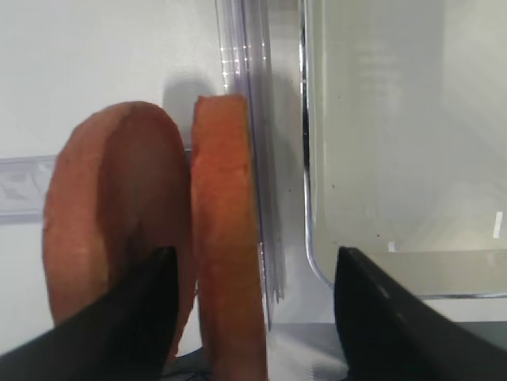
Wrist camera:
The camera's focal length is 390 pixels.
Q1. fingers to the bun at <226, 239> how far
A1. 31 millimetres

